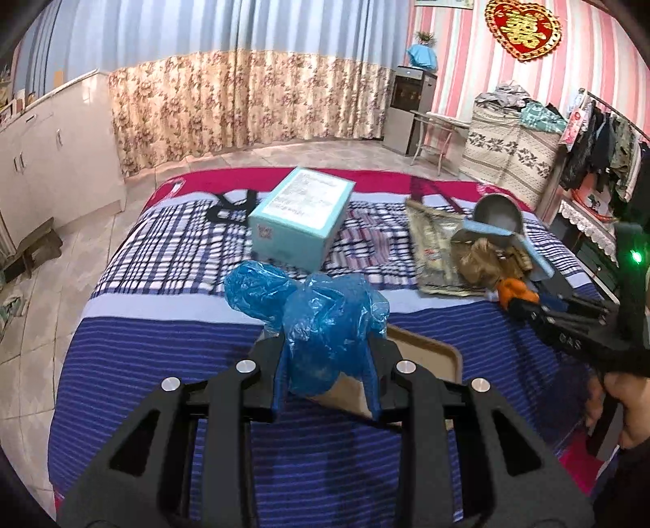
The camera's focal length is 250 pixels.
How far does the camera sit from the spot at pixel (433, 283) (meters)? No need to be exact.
0.23 meters
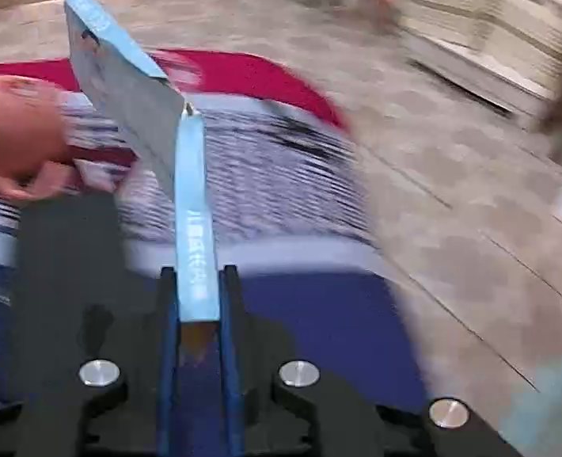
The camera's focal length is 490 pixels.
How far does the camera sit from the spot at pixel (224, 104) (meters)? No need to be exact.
0.43 meters
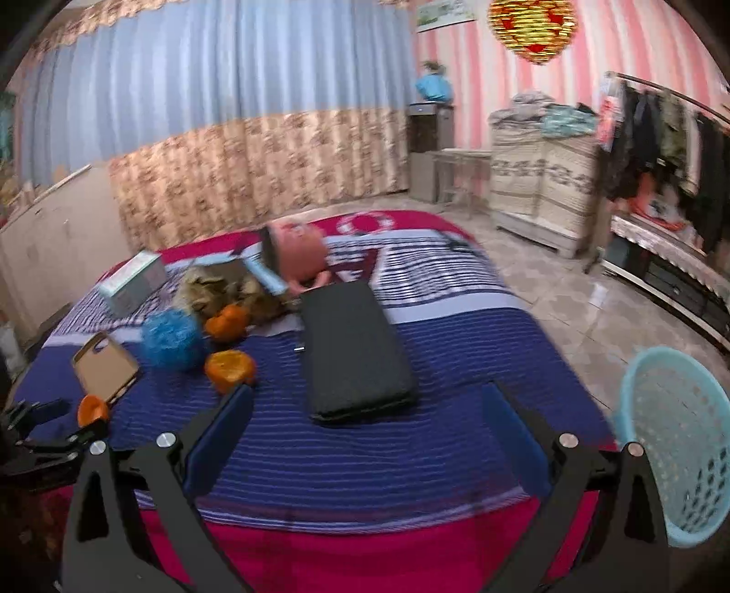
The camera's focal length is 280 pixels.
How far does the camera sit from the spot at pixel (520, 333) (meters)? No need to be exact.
0.24 meters
